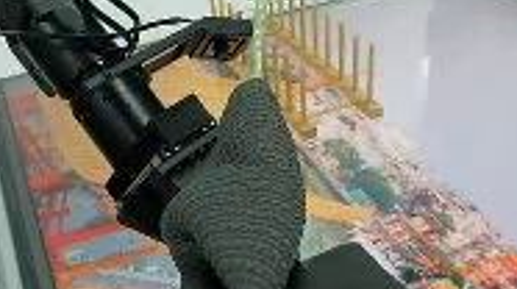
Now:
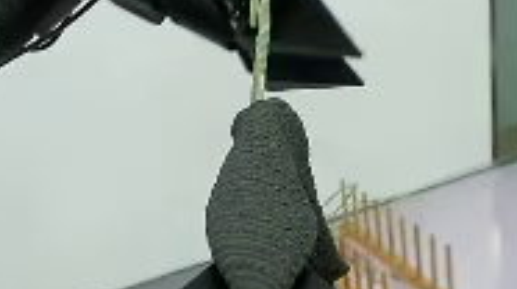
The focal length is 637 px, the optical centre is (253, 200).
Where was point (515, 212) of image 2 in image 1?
[445, 23]
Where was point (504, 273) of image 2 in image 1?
[425, 80]
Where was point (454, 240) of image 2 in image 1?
[380, 46]
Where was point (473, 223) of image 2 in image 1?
[402, 31]
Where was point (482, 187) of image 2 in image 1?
out of view
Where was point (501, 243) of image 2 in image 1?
[427, 51]
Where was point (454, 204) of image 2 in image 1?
[386, 11]
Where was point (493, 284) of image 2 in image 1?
[412, 89]
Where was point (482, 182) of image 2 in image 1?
out of view
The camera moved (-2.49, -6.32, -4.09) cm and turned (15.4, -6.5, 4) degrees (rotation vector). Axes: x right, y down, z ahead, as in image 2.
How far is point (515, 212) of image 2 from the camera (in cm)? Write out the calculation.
In image 1: (445, 23)
Lens distortion: small
Without the rotation = (445, 23) rotated by (-15.4, 6.5, -4) degrees = (511, 180)
Shift in y = 180 - 212 = -32 px
Pixels from centre = 180 - 200 = -20 px
Depth = (focal length * move down - pixels from centre * move ahead) / shift = (637 * (-6.32) - (-20) * (-4.09)) / (-32) = (-4025.84 - 81.8) / (-32) = -4107.64 / (-32) = 128.4 cm
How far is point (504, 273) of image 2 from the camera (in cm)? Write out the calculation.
In image 1: (425, 80)
Lens distortion: small
Without the rotation = (425, 80) rotated by (-15.4, 6.5, -4) degrees = (499, 237)
Shift in y = 237 - 273 = -36 px
Pixels from centre = 237 - 200 = 37 px
Depth = (focal length * move down - pixels from centre * move ahead) / shift = (637 * (-6.32) - 37 * (-4.09)) / (-36) = (-4025.84 - (-151.33)) / (-36) = -3874.51 / (-36) = 107.6 cm
